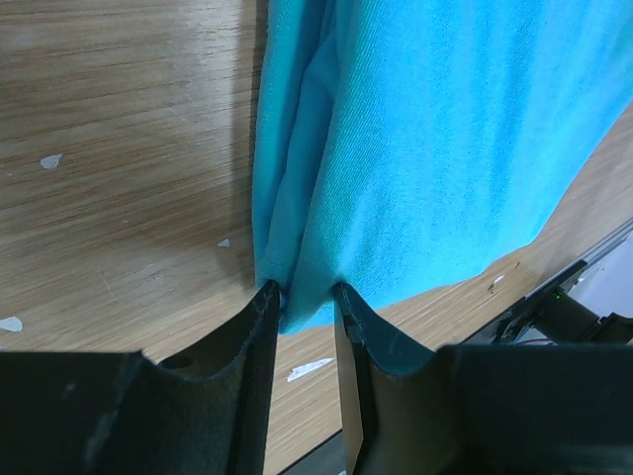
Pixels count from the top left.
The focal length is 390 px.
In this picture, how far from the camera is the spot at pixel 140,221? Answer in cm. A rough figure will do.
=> 11 cm.
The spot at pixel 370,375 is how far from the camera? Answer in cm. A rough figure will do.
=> 7 cm.
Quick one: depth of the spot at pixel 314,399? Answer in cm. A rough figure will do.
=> 27 cm.
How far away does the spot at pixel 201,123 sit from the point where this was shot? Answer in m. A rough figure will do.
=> 0.11 m.
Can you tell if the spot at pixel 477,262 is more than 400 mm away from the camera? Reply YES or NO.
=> NO.
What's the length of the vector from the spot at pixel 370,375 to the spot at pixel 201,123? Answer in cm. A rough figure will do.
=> 8 cm.
